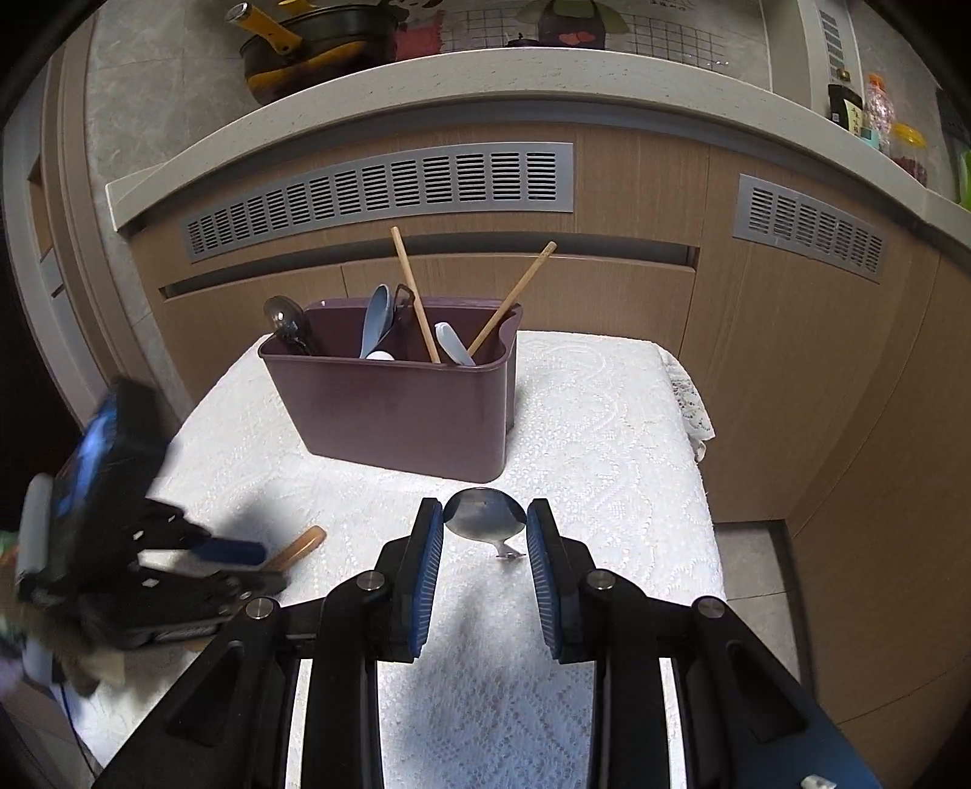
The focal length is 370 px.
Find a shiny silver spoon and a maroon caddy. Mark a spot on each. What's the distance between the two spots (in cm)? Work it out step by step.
Shiny silver spoon: pixel (484, 521), depth ≈ 12.4 cm
Maroon caddy: pixel (401, 407), depth ≈ 23.8 cm
Gap across the image ≈ 6.7 cm
Depth gap = 23.8 - 12.4 = 11.4 cm
Distance = √(gap across the image² + depth gap²) = √(6.7² + 11.4²) = 13.2 cm
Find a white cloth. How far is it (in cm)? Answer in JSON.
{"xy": [607, 425], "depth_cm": 31.1}
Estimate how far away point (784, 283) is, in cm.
33.6
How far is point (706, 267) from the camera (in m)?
0.36
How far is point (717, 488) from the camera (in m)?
0.58
